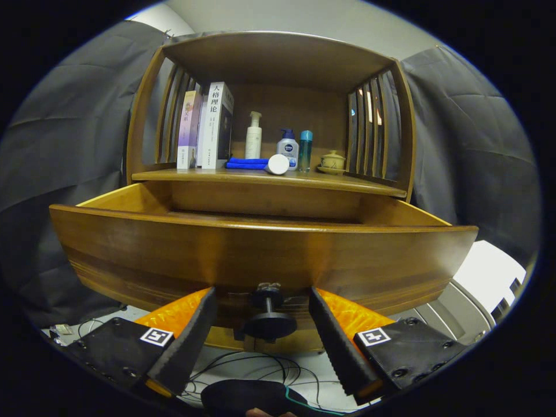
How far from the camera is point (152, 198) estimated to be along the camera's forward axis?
1.090 ft

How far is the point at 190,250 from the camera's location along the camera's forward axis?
123 mm

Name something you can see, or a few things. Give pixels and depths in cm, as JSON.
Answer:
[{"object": "white pump bottle", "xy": [253, 136], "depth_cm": 50.1}, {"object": "folded blue cloth", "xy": [247, 161], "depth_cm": 46.4}, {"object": "blue-capped lotion bottle", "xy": [289, 147], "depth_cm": 50.5}, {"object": "small lidded ceramic cup", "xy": [332, 161], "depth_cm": 53.1}, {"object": "countertop", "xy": [355, 183], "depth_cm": 33.6}]

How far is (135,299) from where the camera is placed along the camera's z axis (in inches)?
5.46

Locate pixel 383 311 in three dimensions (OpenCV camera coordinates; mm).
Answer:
(124, 132, 161)

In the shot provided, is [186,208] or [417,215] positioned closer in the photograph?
[417,215]

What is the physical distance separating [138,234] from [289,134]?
0.487 metres

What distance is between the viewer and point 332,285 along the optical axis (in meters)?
0.142

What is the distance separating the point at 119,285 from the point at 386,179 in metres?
0.512

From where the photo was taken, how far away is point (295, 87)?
1.821 ft

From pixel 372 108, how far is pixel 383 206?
0.315 m

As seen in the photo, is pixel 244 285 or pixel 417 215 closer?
pixel 244 285

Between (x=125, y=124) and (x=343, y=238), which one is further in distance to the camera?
(x=125, y=124)

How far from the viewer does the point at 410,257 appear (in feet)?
0.461

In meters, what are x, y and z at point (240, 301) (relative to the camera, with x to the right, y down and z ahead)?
(-0.031, 0.090, 0.140)

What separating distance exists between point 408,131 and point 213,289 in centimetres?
42.6

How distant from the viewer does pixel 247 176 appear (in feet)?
0.978

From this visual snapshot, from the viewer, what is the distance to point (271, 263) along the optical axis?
0.130m
